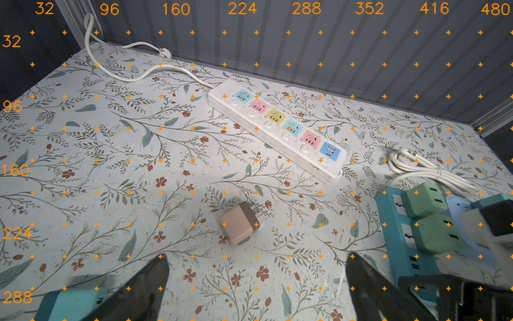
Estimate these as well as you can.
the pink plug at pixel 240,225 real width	4.7 centimeters
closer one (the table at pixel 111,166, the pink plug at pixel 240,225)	the pink plug
